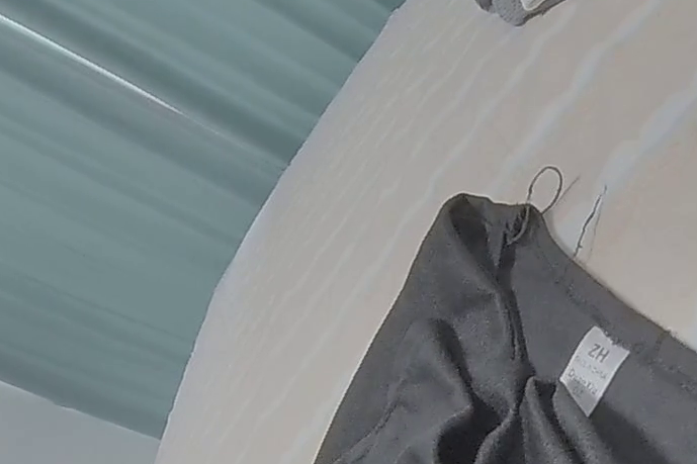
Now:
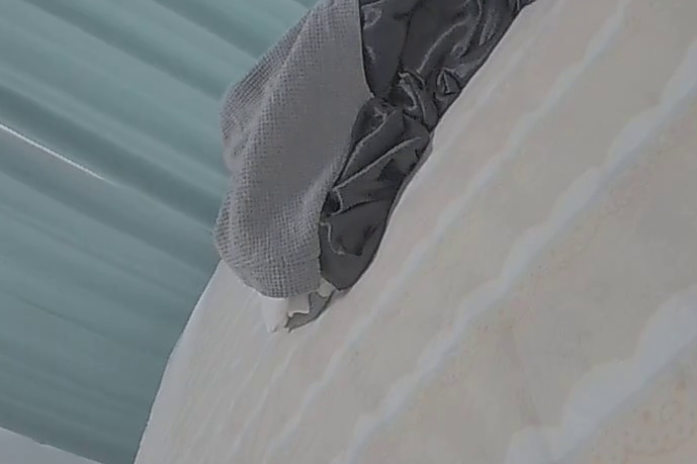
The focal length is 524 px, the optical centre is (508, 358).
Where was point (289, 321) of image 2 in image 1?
out of view
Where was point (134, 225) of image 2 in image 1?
[178, 154]
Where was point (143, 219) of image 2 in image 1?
[189, 147]
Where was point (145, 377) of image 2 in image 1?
[178, 329]
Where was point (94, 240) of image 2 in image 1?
[134, 170]
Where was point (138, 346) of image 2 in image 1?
[173, 292]
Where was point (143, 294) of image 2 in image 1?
[182, 233]
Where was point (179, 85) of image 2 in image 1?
out of view
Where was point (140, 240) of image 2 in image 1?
[184, 170]
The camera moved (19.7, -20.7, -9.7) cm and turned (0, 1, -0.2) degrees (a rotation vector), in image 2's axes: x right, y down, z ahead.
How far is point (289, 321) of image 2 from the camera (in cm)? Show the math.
Match in image 1: out of view, so can't triangulate
Depth ≈ 39.3 cm
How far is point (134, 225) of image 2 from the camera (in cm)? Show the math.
Match in image 1: (178, 154)
Lens distortion: too large to triangulate
Depth ≈ 152.1 cm
